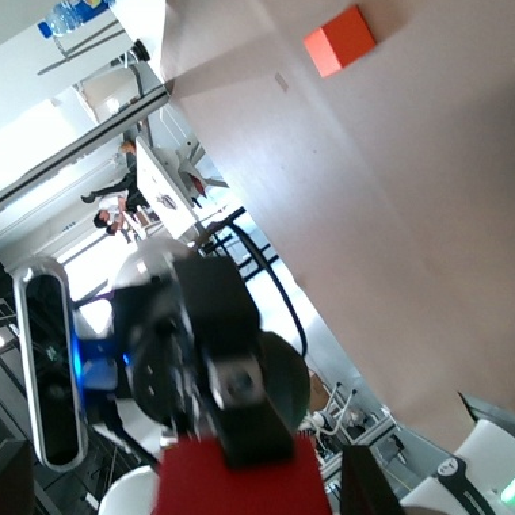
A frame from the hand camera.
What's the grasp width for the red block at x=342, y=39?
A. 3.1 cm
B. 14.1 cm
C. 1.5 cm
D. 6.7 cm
D
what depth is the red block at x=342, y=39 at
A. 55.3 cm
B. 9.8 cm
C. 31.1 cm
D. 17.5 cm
A
